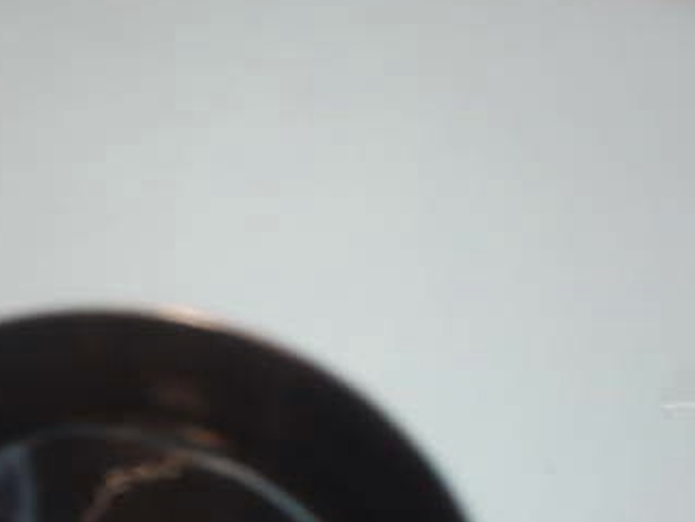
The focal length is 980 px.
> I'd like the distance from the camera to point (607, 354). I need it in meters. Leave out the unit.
0.218
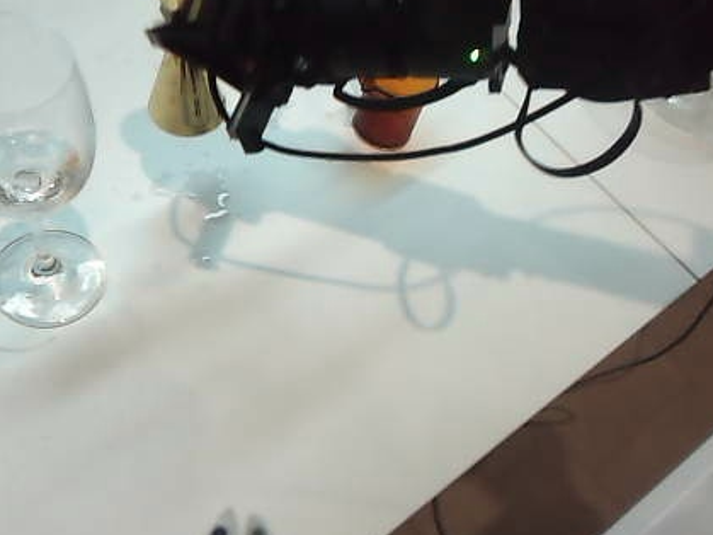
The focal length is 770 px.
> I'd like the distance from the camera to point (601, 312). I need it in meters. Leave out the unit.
0.598
